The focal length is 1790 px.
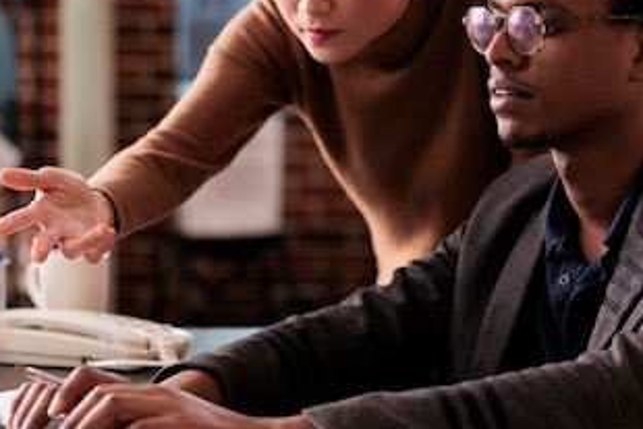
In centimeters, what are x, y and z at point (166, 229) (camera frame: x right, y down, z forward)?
(-54, 5, 636)

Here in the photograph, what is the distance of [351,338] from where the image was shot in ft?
6.33

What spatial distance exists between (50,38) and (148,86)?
44.3 inches

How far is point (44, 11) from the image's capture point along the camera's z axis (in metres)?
5.50

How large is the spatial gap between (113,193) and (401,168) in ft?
1.56

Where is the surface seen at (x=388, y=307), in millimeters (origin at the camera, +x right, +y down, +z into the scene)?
(75, 103, 1984)

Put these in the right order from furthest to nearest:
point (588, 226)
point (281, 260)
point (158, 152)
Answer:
point (281, 260)
point (158, 152)
point (588, 226)

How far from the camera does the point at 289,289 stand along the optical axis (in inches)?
256

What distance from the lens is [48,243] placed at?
77.9 inches

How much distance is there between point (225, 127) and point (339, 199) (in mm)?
4140

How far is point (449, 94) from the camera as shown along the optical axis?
2.46 metres

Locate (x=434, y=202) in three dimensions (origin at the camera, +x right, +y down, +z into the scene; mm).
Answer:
(155, -17, 2462)

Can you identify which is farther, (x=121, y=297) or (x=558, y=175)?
(x=121, y=297)

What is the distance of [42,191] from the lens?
200 centimetres

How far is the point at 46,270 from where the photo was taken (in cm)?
250

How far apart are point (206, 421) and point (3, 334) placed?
85cm

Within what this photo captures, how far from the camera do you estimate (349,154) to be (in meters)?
2.57

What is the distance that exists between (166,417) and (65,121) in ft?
13.9

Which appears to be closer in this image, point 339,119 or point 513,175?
point 513,175

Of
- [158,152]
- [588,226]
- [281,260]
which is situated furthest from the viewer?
[281,260]

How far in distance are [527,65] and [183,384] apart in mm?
455

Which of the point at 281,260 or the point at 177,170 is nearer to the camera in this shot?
the point at 177,170

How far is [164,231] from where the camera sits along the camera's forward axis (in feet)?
21.0
